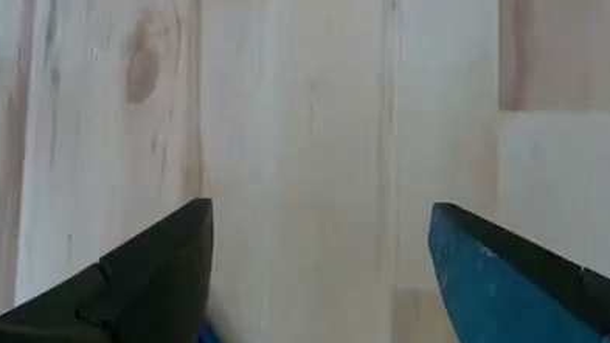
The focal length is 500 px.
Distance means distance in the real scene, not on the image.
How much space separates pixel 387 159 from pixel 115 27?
0.471 ft

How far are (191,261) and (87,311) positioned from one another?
2.8cm

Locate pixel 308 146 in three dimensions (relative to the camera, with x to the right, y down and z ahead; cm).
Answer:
(0.1, -1.1, 21.1)

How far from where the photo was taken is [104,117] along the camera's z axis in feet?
0.771

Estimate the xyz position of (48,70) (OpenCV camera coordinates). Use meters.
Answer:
(-0.129, -0.051, 0.243)

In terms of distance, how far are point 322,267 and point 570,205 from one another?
0.313ft

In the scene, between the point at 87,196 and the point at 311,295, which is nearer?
the point at 311,295

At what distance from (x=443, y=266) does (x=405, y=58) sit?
0.397 ft

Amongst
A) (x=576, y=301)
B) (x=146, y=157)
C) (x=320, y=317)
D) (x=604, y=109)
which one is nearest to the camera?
(x=576, y=301)

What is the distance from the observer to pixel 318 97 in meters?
0.211

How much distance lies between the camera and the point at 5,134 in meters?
0.249

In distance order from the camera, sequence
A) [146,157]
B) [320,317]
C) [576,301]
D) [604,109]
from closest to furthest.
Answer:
1. [576,301]
2. [604,109]
3. [320,317]
4. [146,157]

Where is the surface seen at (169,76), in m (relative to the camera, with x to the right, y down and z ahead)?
(-0.063, -0.044, 0.227)

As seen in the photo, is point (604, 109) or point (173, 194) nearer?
point (604, 109)

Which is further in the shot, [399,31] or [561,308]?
[399,31]

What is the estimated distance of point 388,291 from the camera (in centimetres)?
20.2

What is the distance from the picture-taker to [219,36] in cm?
22.2

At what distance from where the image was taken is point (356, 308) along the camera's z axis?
20.5 centimetres

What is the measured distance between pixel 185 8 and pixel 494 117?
142mm

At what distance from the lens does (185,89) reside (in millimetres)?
225

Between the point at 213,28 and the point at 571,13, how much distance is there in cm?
14.5

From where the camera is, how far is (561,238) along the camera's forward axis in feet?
0.617

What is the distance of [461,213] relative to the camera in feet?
0.334
